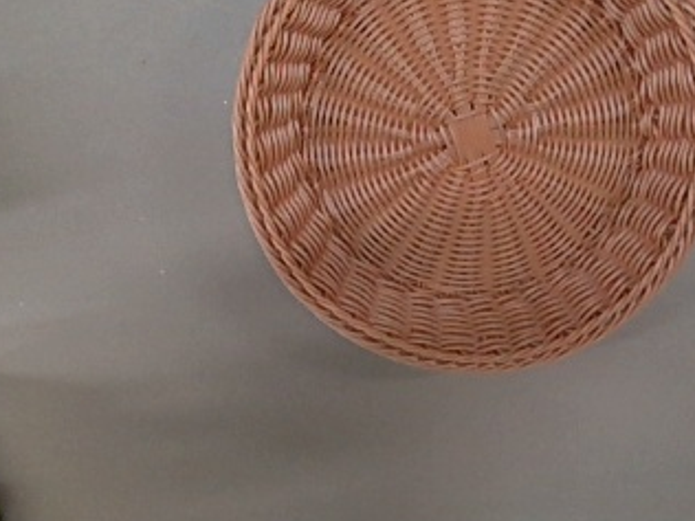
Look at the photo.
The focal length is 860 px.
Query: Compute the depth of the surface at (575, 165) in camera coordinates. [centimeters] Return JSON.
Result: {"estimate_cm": 54.9}
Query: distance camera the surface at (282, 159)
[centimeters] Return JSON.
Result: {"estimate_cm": 54.3}
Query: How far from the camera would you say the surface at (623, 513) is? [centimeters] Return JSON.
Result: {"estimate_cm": 62.5}
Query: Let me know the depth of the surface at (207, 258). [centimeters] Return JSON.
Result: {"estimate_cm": 59.7}
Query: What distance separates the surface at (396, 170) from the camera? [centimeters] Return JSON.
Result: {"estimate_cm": 55.8}
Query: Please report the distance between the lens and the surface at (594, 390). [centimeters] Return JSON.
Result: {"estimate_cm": 60.2}
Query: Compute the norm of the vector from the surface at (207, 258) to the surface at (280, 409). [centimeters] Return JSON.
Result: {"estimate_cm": 12.3}
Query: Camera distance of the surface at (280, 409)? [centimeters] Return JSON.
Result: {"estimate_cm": 62.2}
